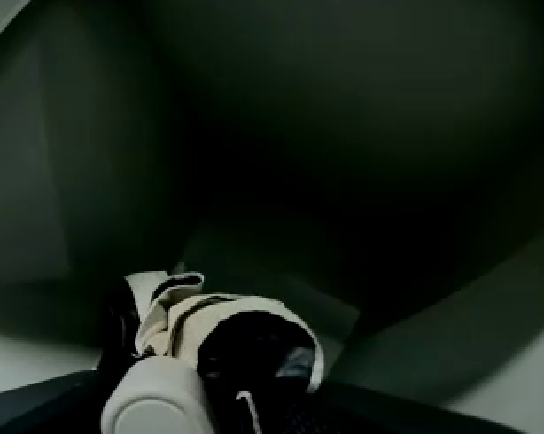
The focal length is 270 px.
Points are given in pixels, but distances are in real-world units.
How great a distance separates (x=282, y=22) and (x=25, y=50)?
0.143 metres

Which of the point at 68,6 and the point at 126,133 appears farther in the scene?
the point at 126,133

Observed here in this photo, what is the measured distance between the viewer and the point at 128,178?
0.206m

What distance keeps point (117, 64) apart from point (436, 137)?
0.233 meters

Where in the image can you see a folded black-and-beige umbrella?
[225, 332]

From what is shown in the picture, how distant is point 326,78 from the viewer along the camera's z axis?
0.573ft

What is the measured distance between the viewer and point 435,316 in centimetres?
17.8

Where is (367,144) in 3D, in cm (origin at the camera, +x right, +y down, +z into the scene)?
(8.2, -6.1, 22.9)

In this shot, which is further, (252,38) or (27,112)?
(252,38)

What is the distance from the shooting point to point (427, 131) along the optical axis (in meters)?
0.186

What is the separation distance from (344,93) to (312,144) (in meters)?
0.078

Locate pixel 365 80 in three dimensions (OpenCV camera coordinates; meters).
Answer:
(0.062, -0.086, 0.166)

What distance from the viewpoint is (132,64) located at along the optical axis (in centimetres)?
17.2

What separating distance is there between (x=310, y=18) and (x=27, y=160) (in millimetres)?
180

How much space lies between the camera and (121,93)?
17.1 centimetres

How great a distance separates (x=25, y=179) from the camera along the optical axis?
0.114 m

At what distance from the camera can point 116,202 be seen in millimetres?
200
